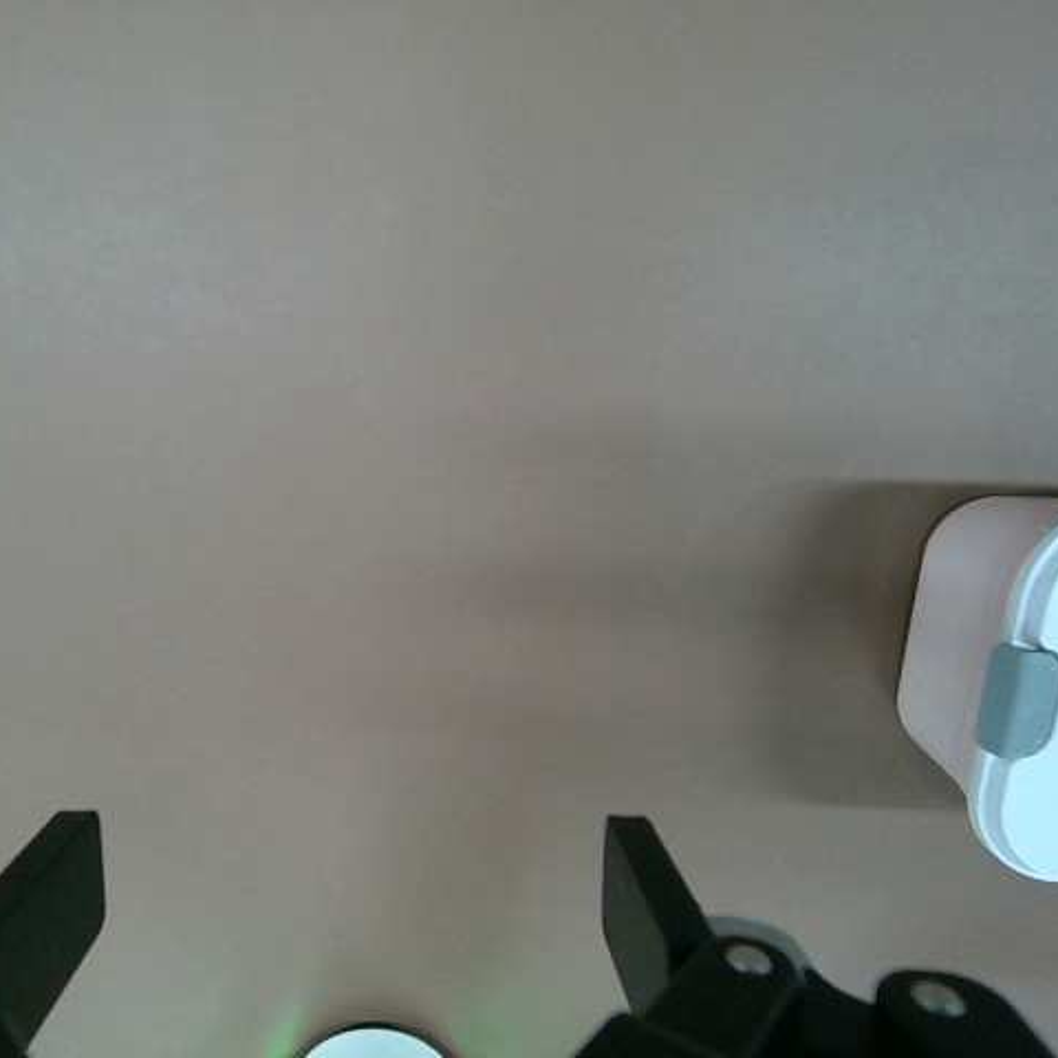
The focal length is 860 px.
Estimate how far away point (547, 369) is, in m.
0.595
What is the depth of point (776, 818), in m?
0.674
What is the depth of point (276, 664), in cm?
64.7
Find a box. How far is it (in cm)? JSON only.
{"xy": [1017, 686], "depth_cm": 47.4}
